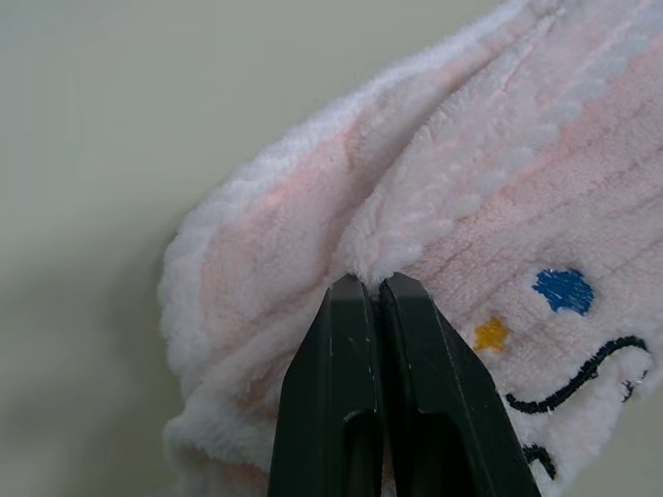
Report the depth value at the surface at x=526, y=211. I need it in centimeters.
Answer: 10.4 cm, roughly.
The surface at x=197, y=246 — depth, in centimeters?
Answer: Roughly 10.5 cm.
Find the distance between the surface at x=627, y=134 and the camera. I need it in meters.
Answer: 0.111 m.
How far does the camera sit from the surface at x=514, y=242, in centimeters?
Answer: It's roughly 10.1 cm from the lens.
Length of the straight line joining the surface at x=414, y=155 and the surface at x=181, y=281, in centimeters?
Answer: Roughly 6.5 cm in a straight line.
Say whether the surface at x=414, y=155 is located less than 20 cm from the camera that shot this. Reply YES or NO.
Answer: YES
